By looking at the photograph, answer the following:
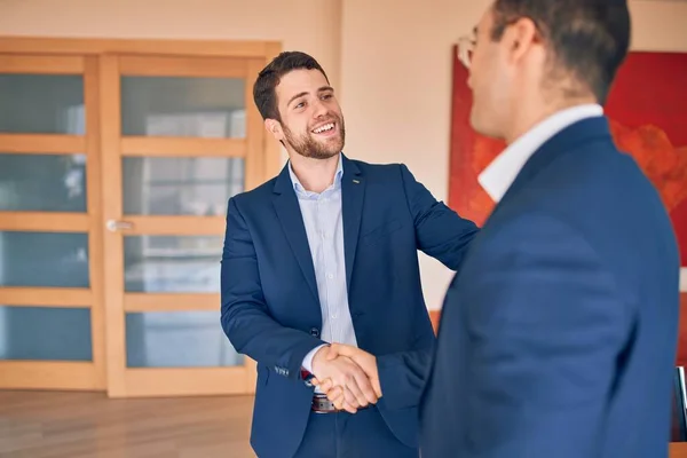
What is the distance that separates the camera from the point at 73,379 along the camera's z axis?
405 centimetres

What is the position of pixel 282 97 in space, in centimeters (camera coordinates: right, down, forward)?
(-17, -36, 159)

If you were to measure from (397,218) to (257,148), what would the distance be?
2492 millimetres

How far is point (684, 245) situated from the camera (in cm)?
356

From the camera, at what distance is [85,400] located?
153 inches

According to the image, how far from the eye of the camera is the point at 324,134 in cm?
151

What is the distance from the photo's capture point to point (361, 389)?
1.17 metres

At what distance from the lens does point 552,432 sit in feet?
1.93

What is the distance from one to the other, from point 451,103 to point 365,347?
7.80 feet

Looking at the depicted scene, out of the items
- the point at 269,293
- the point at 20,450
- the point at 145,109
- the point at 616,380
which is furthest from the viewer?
the point at 145,109

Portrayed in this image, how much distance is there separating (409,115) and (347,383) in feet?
8.36

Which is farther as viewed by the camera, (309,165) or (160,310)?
(160,310)

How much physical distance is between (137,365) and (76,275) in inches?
29.5

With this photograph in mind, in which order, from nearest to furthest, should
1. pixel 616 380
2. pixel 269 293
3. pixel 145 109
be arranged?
pixel 616 380, pixel 269 293, pixel 145 109

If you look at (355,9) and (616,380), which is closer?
(616,380)

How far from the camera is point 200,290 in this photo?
3.95 m

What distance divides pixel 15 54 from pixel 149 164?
1081 millimetres

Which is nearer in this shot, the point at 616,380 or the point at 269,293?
the point at 616,380

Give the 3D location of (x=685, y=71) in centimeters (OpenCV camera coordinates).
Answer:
(201, -93, 344)

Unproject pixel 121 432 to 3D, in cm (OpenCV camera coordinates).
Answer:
(-129, 118, 339)

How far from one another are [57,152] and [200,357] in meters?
1.67

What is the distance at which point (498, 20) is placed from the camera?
0.71 m

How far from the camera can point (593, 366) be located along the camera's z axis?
583 millimetres
